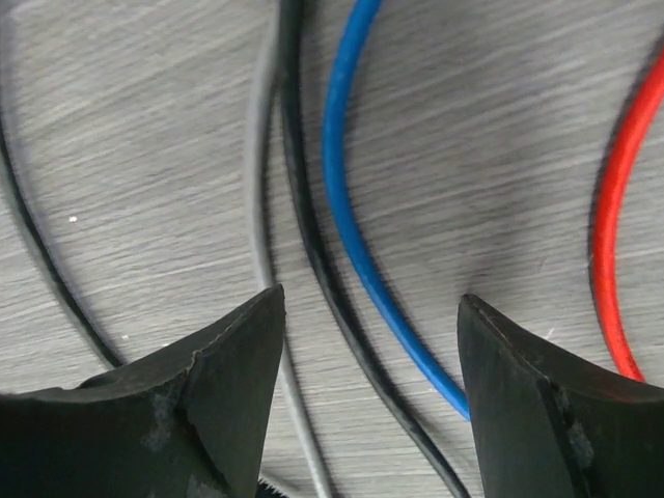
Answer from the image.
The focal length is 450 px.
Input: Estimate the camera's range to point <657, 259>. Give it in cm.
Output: ~12.2 cm
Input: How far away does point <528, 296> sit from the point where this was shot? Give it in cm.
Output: ~14.0 cm
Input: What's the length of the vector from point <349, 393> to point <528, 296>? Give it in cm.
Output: ~8.5 cm
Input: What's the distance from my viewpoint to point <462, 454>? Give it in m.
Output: ~0.181 m
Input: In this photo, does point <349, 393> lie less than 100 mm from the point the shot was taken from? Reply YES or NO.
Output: NO
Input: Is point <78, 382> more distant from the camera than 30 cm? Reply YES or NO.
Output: NO
